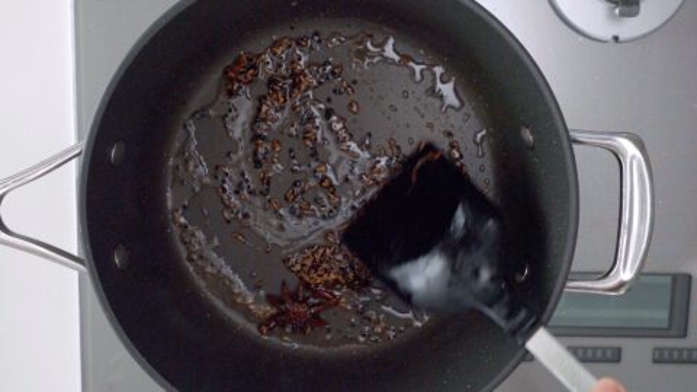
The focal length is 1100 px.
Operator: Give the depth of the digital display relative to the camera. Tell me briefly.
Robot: 55.8cm.
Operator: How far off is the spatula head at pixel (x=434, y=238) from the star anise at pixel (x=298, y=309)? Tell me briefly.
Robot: About 9.2cm, straight-line.
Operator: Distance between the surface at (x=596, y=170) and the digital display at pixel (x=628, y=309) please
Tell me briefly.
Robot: 7.3cm
